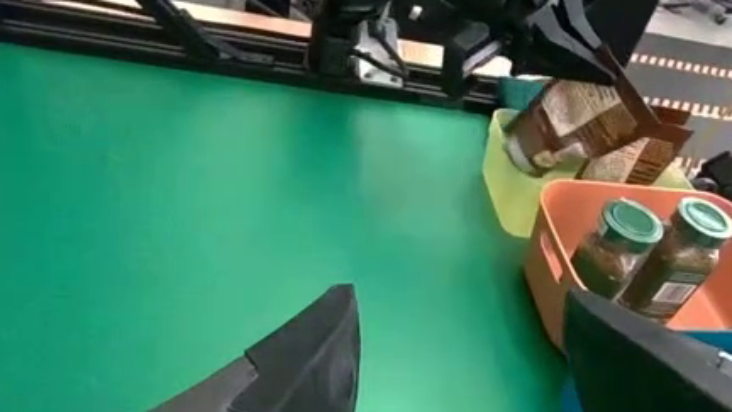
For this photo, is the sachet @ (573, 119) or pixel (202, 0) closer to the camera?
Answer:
The sachet @ (573, 119).
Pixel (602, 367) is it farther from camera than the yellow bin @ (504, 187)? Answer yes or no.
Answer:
No.
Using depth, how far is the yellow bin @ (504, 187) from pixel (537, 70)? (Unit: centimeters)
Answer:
12.5 cm.
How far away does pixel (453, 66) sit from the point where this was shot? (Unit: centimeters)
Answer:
40.0 cm.
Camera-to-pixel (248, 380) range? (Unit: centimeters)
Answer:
6.7 cm.
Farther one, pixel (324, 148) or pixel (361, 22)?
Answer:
Pixel (361, 22).
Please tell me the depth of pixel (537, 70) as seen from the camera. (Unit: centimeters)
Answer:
42.1 cm.
